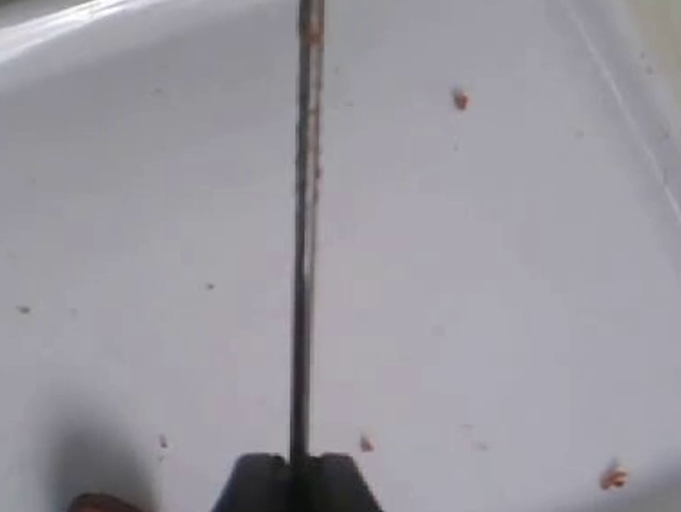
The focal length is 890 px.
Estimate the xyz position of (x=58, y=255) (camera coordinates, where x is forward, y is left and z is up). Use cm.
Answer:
(23.1, 7.4, 0.0)

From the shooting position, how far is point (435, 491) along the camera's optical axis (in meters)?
0.22

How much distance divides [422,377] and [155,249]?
77mm

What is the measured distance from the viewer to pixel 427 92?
0.25m

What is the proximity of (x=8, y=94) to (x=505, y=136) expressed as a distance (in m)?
0.14

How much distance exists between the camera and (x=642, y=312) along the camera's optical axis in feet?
0.77

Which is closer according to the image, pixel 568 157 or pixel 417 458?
pixel 417 458

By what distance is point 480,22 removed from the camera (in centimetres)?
25.5

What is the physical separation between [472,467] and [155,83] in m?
0.13

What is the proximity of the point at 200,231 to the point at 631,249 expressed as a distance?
11.3 cm

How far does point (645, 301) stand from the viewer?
234 mm

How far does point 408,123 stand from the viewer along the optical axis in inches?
9.66

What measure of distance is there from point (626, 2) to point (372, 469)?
0.14 m

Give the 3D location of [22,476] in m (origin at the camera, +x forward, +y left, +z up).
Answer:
(0.215, 0.078, -0.054)

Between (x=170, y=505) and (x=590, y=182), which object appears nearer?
(x=170, y=505)

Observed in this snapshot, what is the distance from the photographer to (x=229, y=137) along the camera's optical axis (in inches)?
9.53

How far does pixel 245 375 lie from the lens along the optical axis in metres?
0.22

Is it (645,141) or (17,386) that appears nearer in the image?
(17,386)

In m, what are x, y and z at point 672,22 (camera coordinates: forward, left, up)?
(0.257, -0.092, 0.065)

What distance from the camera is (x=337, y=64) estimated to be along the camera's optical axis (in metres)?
0.25

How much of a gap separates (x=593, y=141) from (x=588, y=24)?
0.03 metres
